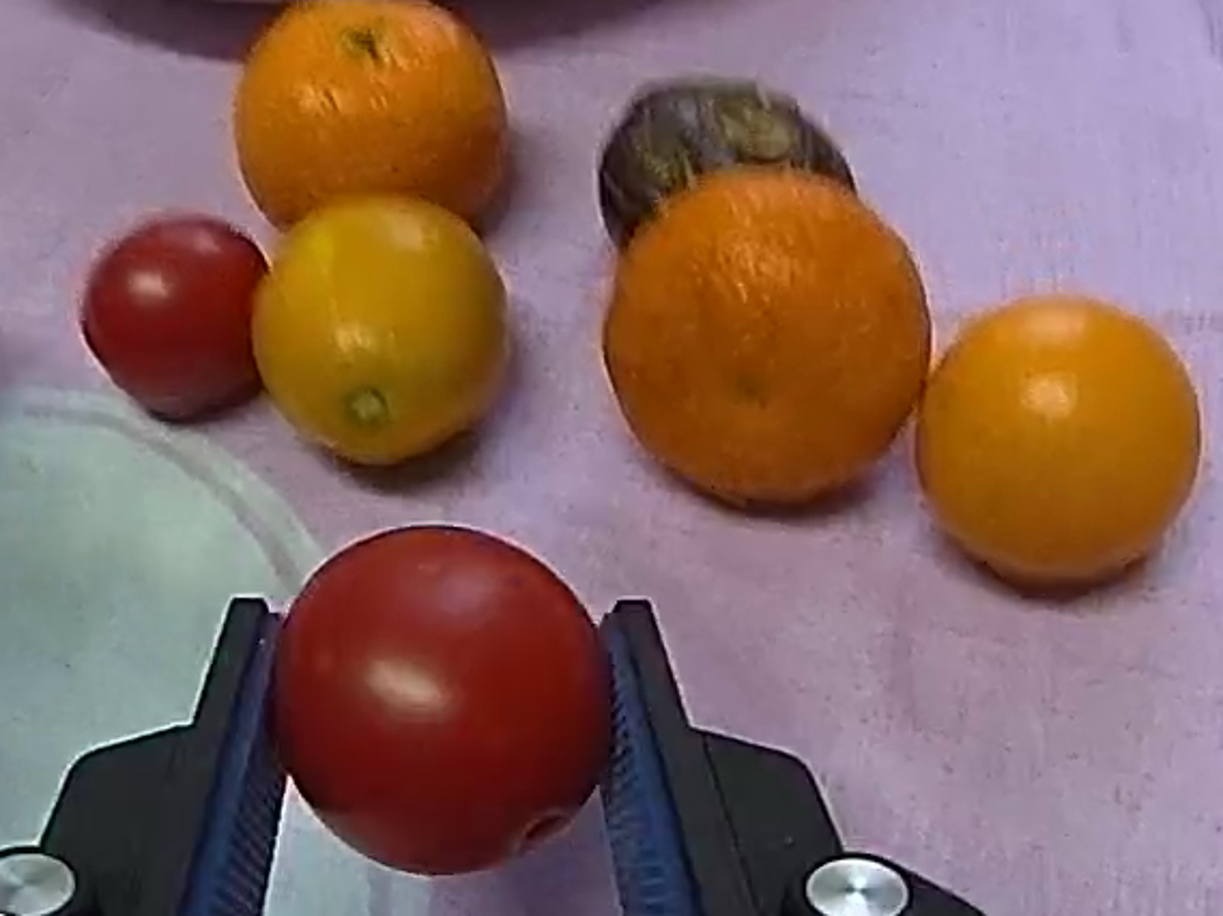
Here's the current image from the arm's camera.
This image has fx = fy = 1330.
In terms of the image's left and right, which way does the bigger orange at (764,321) go to reach the red tomato at (441,669)?
Options: left | right
left
If the red tomato at (441,669) were pushed to the bigger orange at (764,321), would it move closer to the viewer or farther from the viewer?
Options: closer | farther
farther
quick one: in the image, would the bigger orange at (764,321) go down or up to get to the red tomato at (441,669)?
Options: up | down
down
Based on the image, is the bigger orange at (764,321) more than 2.6 in across?
Options: Yes | No
No
